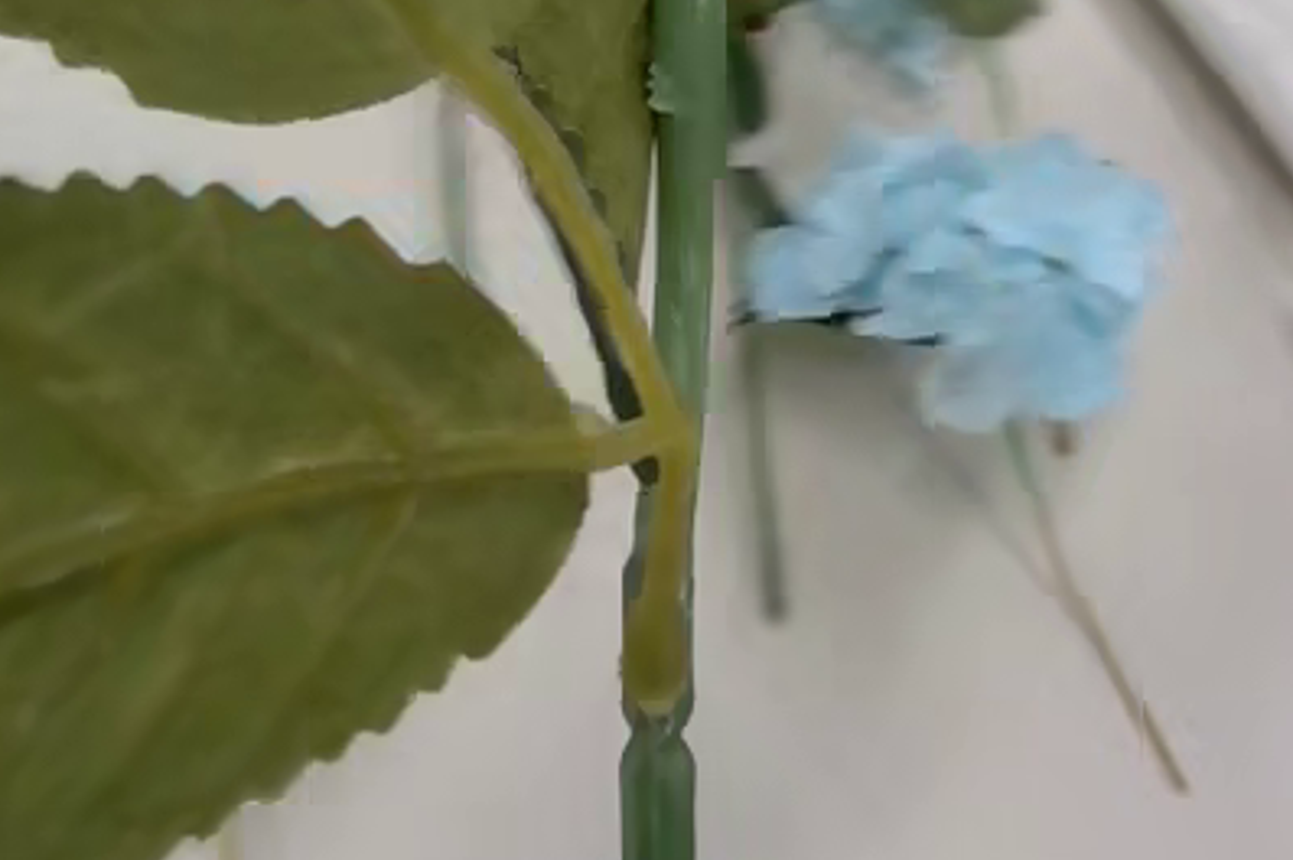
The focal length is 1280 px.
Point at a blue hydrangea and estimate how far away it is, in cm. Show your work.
Pixel: (1030, 278)
Opposite edges: (750, 281), (1151, 281)
Span in the image = 1151 - 750 = 401 px
Real span ≈ 14.7 cm
Distance from the camera = focal length × real span / span in the image = 1280 × 14.7 / 401 = 46.9 cm
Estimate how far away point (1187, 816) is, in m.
0.508
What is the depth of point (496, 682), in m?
0.399
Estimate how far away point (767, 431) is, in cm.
49.0
